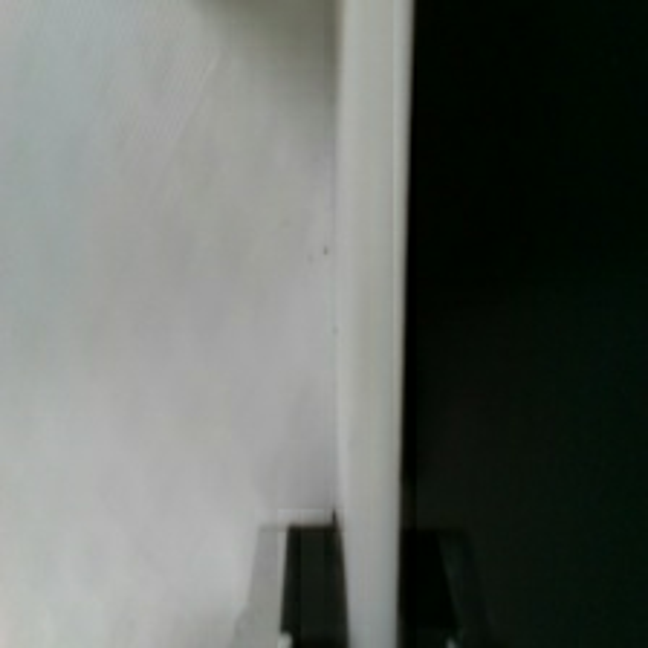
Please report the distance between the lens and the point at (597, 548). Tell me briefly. Roughly 5.3 inches from the viewpoint.
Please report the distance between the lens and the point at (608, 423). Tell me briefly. Roughly 5.1 inches from the viewpoint.
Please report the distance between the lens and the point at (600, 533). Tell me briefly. Roughly 5.3 inches from the viewpoint.
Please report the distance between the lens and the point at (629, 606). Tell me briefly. Roughly 5.5 inches from the viewpoint.
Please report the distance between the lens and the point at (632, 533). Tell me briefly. Roughly 5.3 inches from the viewpoint.
